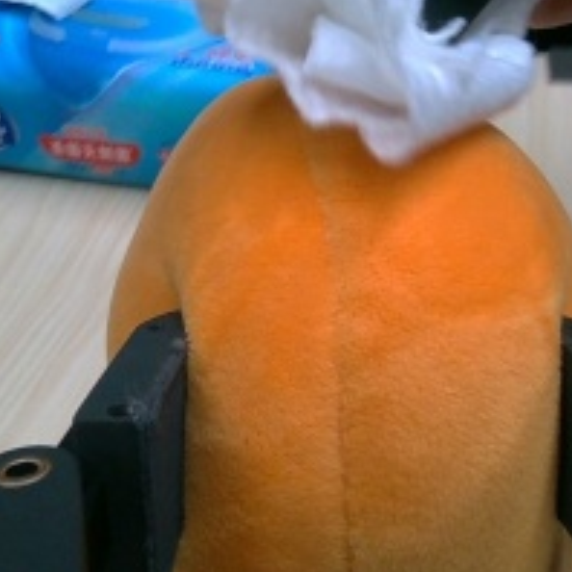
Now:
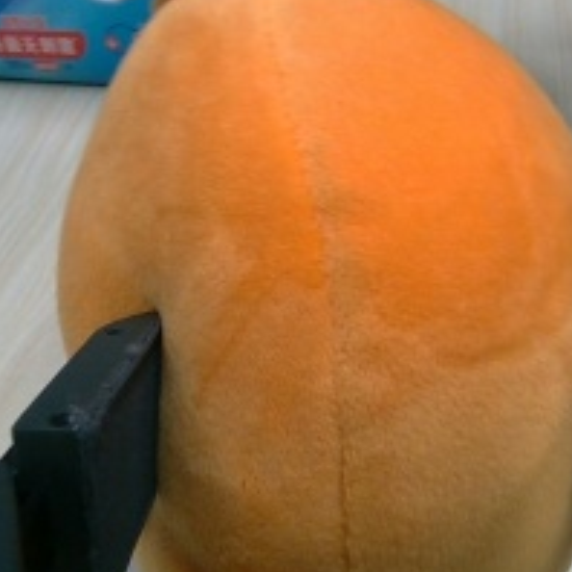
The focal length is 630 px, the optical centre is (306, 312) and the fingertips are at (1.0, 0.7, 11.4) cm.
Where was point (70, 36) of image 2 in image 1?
[127, 147]
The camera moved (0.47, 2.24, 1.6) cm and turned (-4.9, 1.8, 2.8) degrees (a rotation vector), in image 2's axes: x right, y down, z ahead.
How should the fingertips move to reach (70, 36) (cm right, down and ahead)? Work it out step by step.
In image 1: (127, 147)
Lens distortion: small
Without the rotation = (127, 147) rotated by (4.9, -1.8, -2.8) degrees = (91, 96)
Shift in y = 96 - 36 = 60 px
Pixels from centre = 96 - 312 = -216 px
Depth = (focal length * move down - pixels from centre * move ahead) / shift = (630 * 2.24 - (-216) * 1.6) / 60 = (1411.2 - (-345.6)) / 60 = 1756.8 / 60 = 29.3 cm
Right of the camera ~ -11.1 cm
Down from the camera ~ -13.0 cm
From the fingertips = (right, down, depth) - fingertips = (-11.1, -13.0, 29.3) - (1.0, 0.7, 11.4) = (-12.1, -13.7, 17.9) cm
Between the fingers? no
